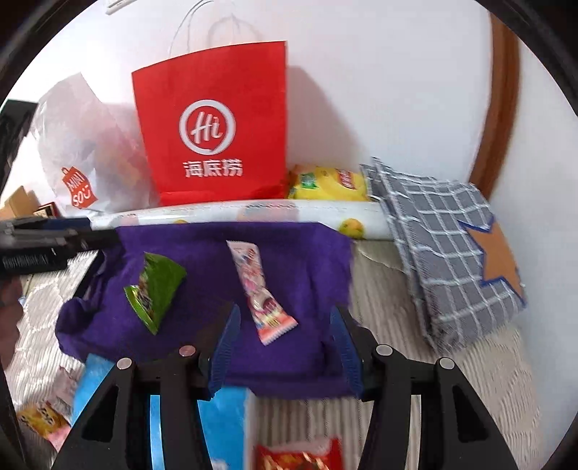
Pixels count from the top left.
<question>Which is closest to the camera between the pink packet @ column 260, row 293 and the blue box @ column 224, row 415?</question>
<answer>That's the blue box.</answer>
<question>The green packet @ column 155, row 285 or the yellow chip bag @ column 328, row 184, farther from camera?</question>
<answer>the yellow chip bag</answer>
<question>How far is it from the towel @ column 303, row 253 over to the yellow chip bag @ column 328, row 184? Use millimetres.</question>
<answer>They're about 145 millimeters apart.</answer>
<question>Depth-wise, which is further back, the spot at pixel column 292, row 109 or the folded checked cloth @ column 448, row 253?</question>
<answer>Farther: the spot at pixel column 292, row 109</answer>
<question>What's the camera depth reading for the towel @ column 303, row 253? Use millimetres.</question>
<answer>288 millimeters, roughly.</answer>
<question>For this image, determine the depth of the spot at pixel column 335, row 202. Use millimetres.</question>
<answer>Depth: 320 millimeters.</answer>
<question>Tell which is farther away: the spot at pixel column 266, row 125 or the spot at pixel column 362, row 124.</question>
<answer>Looks like the spot at pixel column 362, row 124.</answer>
